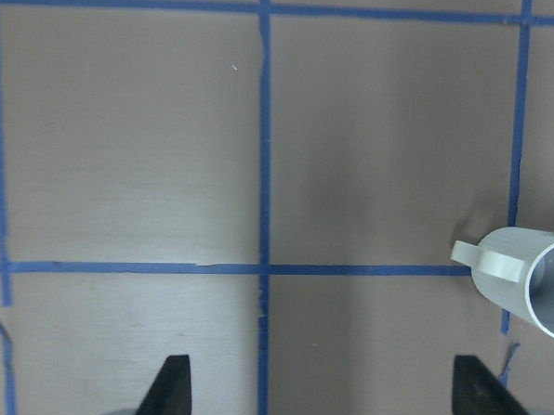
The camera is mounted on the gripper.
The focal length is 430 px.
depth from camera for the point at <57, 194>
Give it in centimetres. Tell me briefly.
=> 39.9 cm from the camera.
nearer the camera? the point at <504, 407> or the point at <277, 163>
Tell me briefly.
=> The point at <504, 407> is closest.
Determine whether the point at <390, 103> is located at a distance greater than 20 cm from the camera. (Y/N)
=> Y
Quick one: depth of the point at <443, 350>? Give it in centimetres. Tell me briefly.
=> About 42.1 cm.
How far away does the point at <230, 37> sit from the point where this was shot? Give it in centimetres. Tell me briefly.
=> Roughly 39.3 cm.
